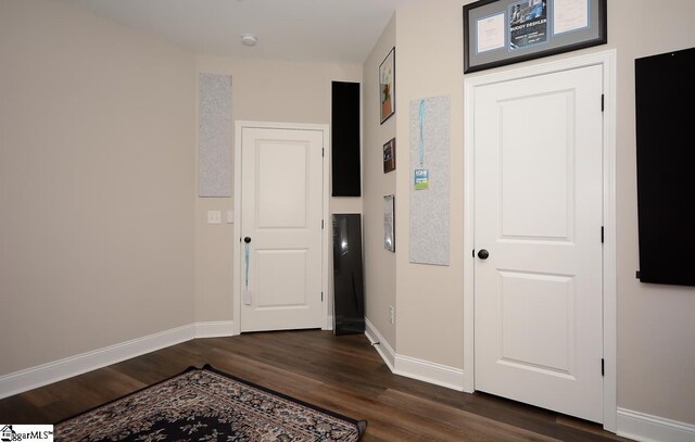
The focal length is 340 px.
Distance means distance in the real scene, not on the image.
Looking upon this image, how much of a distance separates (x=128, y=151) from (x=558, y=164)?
3.33 metres

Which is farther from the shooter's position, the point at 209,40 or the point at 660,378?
the point at 209,40

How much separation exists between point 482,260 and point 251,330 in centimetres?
246

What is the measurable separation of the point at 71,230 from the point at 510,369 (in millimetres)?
3328

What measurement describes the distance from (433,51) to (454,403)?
7.99ft

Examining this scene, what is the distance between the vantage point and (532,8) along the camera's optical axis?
2133mm

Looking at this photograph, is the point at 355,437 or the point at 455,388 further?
the point at 455,388

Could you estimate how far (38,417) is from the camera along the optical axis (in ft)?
6.63

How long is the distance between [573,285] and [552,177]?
66 cm

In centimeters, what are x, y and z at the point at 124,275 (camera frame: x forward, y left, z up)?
(296, 193, -47)

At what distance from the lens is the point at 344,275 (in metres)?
3.65

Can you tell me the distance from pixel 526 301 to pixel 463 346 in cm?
53

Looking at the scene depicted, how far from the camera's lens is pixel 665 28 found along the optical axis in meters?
1.77

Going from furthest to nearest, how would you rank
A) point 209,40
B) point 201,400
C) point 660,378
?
point 209,40, point 201,400, point 660,378

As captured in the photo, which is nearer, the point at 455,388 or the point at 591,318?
the point at 591,318

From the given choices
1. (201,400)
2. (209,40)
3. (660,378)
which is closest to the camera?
(660,378)

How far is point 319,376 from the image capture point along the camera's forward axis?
2586 millimetres

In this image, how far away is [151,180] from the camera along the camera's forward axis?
316 centimetres

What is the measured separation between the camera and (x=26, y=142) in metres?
2.38

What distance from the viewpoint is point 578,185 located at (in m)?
2.01

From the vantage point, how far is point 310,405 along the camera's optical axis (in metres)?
2.15

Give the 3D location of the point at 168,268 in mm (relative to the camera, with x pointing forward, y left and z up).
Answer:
(3305, 1726, -462)

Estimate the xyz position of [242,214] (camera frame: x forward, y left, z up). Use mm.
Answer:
(3598, 1102, 69)
